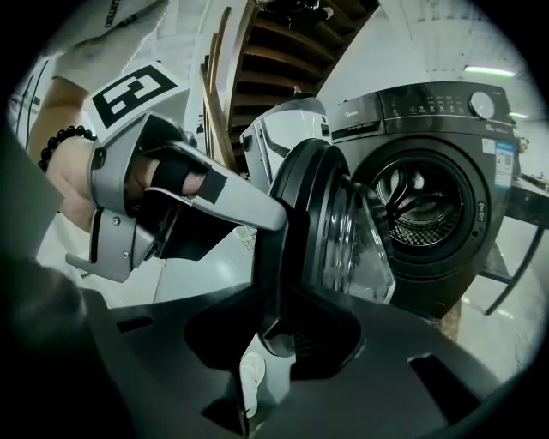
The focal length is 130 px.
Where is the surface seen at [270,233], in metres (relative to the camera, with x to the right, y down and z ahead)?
(-0.004, 0.012, 0.107)

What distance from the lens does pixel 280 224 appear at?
0.107 meters

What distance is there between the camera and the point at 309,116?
0.629 metres

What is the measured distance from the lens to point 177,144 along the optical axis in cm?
5.7

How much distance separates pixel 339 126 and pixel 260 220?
488 millimetres

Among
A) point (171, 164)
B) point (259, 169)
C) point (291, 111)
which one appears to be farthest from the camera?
point (259, 169)

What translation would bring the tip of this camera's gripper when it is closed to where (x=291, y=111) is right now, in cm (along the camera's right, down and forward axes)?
(9.9, -66.8, 50.5)

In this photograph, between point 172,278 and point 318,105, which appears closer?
point 318,105

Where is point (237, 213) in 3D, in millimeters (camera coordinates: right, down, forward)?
(-25, -4, 84)

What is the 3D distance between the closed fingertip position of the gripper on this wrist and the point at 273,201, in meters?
0.067

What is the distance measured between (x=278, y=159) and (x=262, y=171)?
190mm

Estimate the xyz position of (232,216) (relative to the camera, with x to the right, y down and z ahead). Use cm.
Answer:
(-2.9, -0.1, 8.3)

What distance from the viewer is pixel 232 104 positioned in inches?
41.84

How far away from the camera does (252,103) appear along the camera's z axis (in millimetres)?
1174

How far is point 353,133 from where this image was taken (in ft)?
1.121

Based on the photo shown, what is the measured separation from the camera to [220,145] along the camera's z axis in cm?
135.8

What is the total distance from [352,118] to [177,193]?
19.80 inches

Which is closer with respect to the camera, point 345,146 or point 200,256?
point 200,256

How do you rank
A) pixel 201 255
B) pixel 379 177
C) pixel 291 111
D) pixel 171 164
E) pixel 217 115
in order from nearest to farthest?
1. pixel 171 164
2. pixel 201 255
3. pixel 379 177
4. pixel 291 111
5. pixel 217 115

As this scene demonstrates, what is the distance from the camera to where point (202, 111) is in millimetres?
2139

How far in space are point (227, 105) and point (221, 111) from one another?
19.7 centimetres

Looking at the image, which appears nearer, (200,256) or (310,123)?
(200,256)

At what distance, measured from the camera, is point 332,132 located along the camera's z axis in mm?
406

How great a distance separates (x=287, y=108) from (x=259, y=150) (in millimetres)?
343

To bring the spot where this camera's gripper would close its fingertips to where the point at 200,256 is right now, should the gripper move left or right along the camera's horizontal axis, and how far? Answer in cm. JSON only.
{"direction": "left", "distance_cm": 6.7}

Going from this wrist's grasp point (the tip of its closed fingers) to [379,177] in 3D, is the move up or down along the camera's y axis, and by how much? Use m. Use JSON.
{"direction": "up", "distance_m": 0.190}

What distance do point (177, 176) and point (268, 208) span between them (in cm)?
6.5
